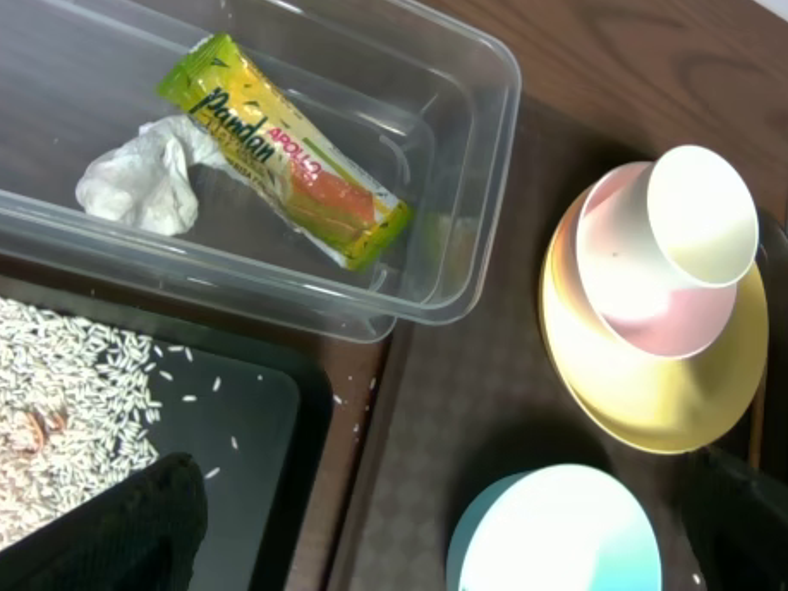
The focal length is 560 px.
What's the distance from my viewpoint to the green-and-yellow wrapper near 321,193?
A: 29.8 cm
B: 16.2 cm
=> A
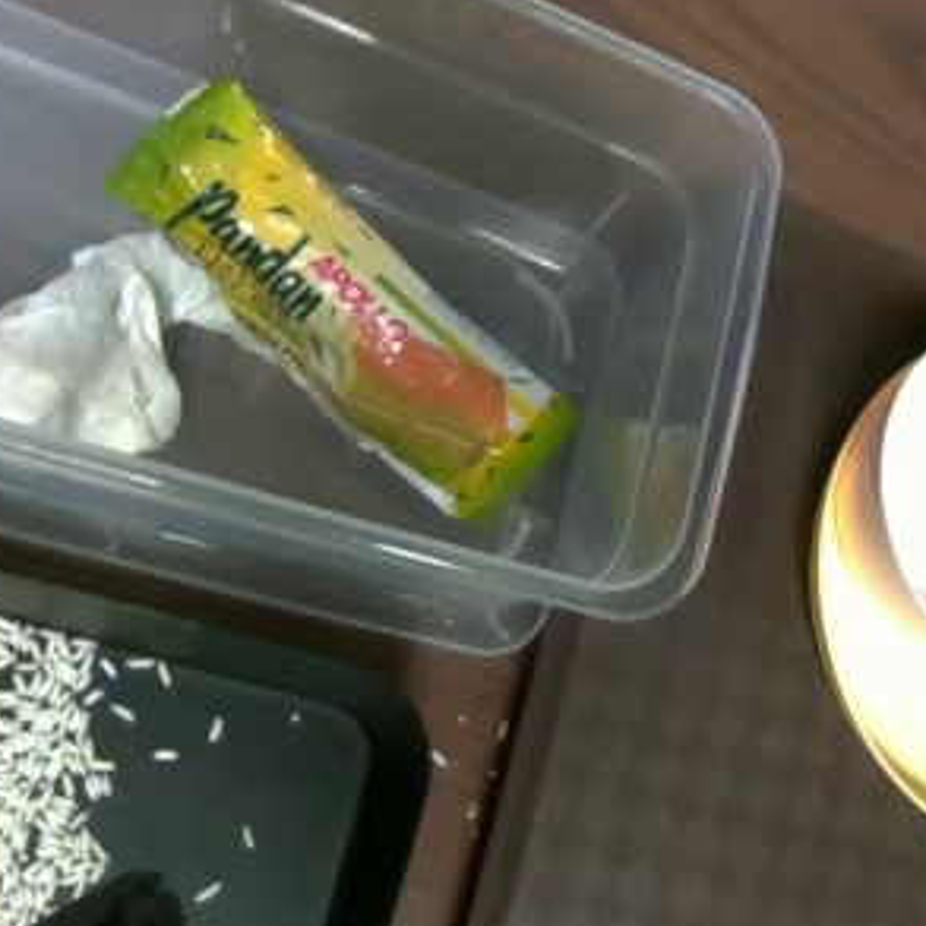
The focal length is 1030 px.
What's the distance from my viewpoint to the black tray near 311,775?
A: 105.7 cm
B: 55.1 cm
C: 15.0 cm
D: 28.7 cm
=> D
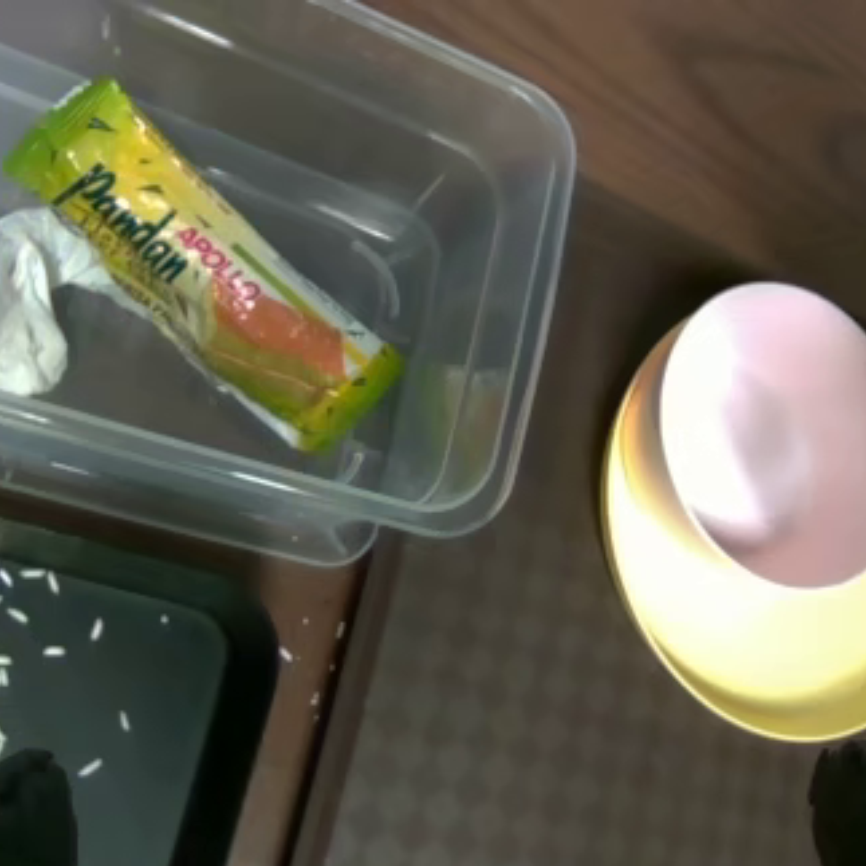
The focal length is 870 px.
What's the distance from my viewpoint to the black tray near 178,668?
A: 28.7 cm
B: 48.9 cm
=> A
